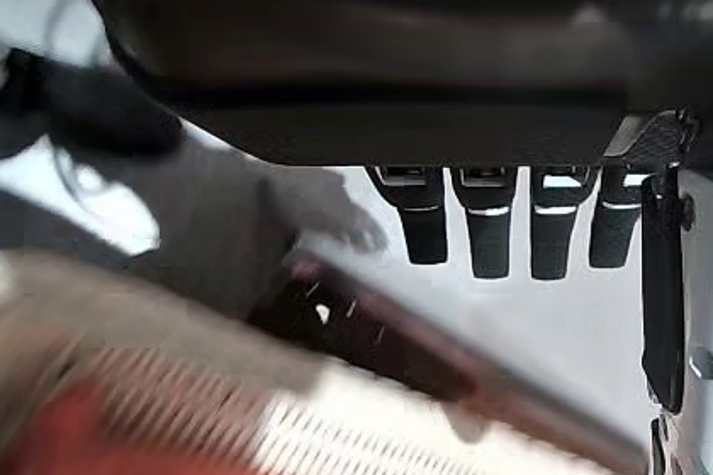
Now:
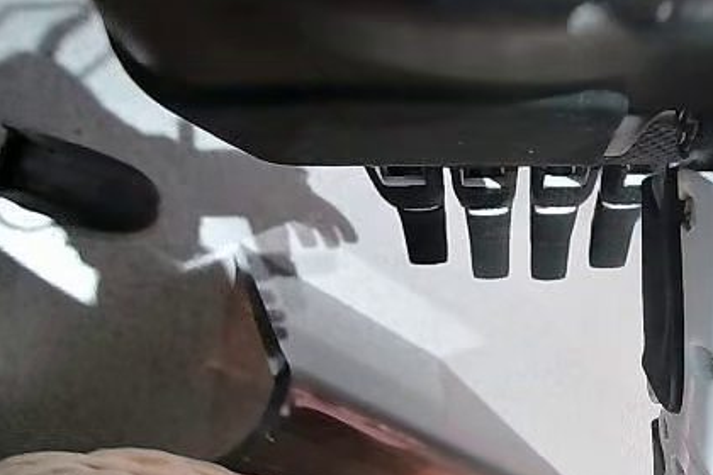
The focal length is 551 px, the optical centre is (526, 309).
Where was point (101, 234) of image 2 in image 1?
[128, 159]
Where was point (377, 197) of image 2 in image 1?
hidden
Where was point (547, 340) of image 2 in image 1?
[584, 289]
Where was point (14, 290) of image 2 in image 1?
[43, 217]
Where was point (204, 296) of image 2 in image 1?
[231, 229]
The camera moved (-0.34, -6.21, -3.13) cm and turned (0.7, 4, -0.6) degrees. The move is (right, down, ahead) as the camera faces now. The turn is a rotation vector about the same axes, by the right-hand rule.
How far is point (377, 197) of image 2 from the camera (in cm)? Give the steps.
In image 1: hidden, so can't triangulate
Depth ≈ 63.1 cm
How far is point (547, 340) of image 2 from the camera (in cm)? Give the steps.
In image 1: (584, 289)
Lens distortion: small
Corrected for the turn = (584, 289) rotated by (-0.7, -4, 0.6) degrees = (545, 296)
Disparity in y = 296 - 340 = -44 px
Pixels from centre = 296 - 309 = -13 px
Depth = (focal length × move down - pixels from centre × move ahead) / disparity = (551 × (-6.21) - (-13) × (-3.13)) / (-44) = (-3421.71 - 40.69) / (-44) = -3462.4 / (-44) = 78.7 cm
